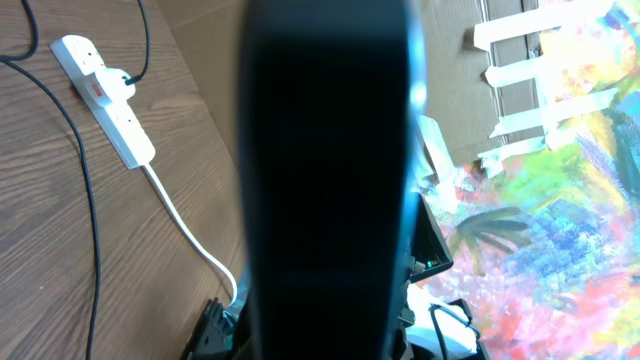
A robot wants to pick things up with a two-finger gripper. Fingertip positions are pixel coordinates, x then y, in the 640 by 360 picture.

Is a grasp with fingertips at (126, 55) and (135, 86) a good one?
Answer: Yes

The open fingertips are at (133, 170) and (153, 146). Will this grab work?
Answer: No

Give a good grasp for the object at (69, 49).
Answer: [[124, 61], [140, 87]]

